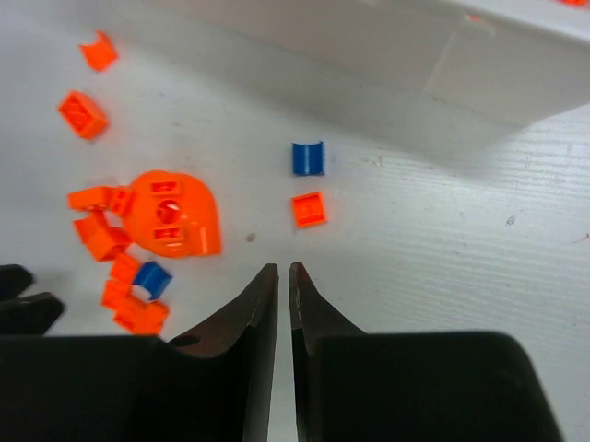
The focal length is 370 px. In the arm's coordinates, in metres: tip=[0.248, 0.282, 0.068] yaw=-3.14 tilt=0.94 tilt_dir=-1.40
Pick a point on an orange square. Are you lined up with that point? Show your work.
Orange square: pixel (309, 208)
Spot straight below the gripper: (306, 263)
Offset right in the image ≈ 0.003 m
Offset up in the image ≈ 0.029 m
Image right, in the arm's axes = (cos(yaw), sin(yaw)) = (cos(-3.14), sin(-3.14)) = (-1.000, -0.002)
Image up, in the arm's axes = (-sin(yaw), cos(yaw)) = (0.002, -1.000)
Move = offset right × image right + offset up × image up = 0.003 × (-1.000, -0.002) + 0.029 × (0.002, -1.000) = (-0.003, -0.029) m
Target = tip + move = (0.248, 0.282) + (-0.003, -0.029) = (0.245, 0.253) m
Length of the move = √((-0.003)² + (-0.029)²) = 0.029 m
Lined up (within 0.02 m)? 0.029 ≥ 0.02, so no
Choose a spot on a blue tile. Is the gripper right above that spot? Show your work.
Blue tile: pixel (309, 157)
Spot straight below the gripper: (306, 263)
Offset right in the image ≈ 0.003 m
Offset up in the image ≈ 0.055 m
Image right, in the arm's axes = (cos(yaw), sin(yaw)) = (cos(-3.14), sin(-3.14)) = (-1.000, -0.002)
Image up, in the arm's axes = (-sin(yaw), cos(yaw)) = (0.002, -1.000)
Move = offset right × image right + offset up × image up = 0.003 × (-1.000, -0.002) + 0.055 × (0.002, -1.000) = (-0.003, -0.055) m
Target = tip + move = (0.248, 0.282) + (-0.003, -0.055) = (0.245, 0.227) m
Length of the move = √((-0.003)² + (-0.055)²) = 0.055 m
Lined up (within 0.02 m)? 0.055 ≥ 0.02, so no
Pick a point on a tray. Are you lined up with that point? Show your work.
Tray: pixel (516, 83)
Spot straight below the gripper: (306, 263)
Offset right in the image ≈ 0.085 m
Offset up in the image ≈ 0.065 m
Image right, in the arm's axes = (cos(yaw), sin(yaw)) = (cos(-3.14), sin(-3.14)) = (-1.000, -0.002)
Image up, in the arm's axes = (-sin(yaw), cos(yaw)) = (0.002, -1.000)
Move = offset right × image right + offset up × image up = 0.085 × (-1.000, -0.002) + 0.065 × (0.002, -1.000) = (-0.085, -0.065) m
Target = tip + move = (0.248, 0.282) + (-0.085, -0.065) = (0.163, 0.217) m
Length of the move = √((-0.085)² + (-0.065)²) = 0.107 m
Lined up (within 0.02 m)? 0.107 ≥ 0.02, so no
